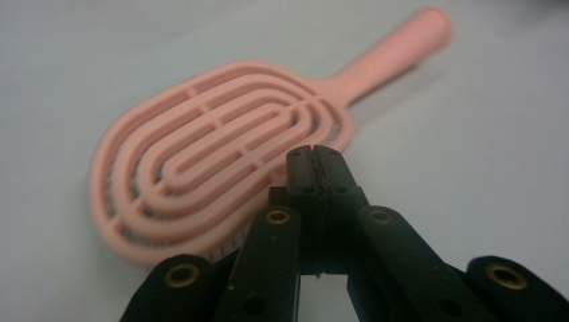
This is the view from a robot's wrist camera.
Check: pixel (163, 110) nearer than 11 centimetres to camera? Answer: No
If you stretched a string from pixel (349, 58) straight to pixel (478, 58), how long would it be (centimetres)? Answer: 11
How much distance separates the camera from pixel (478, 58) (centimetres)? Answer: 22
